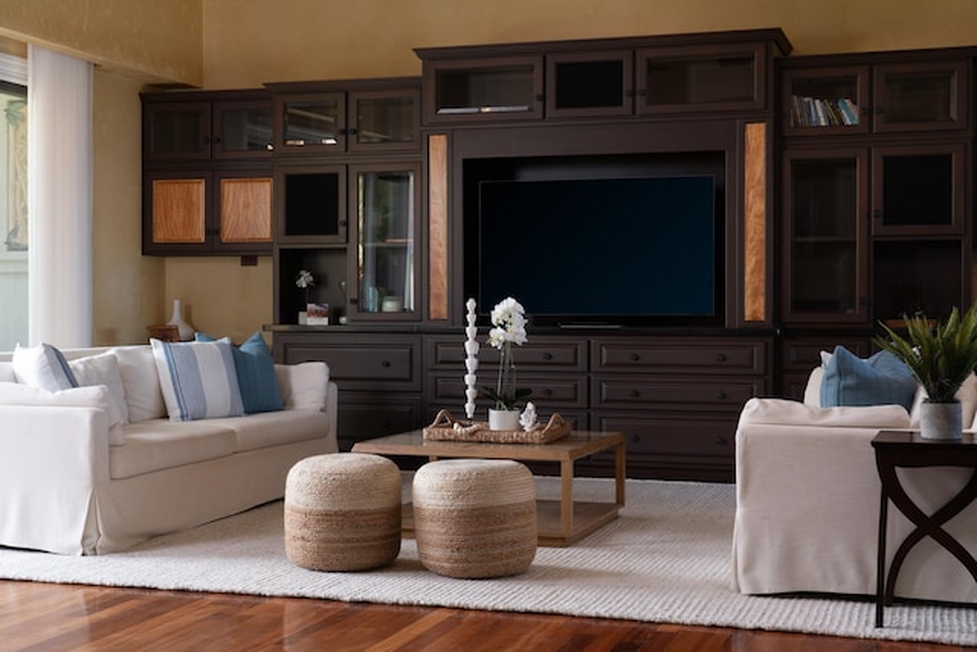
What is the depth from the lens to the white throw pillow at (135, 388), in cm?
626.6
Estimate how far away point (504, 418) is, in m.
5.719
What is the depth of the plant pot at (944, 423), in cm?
405.1
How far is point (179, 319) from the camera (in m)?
8.438
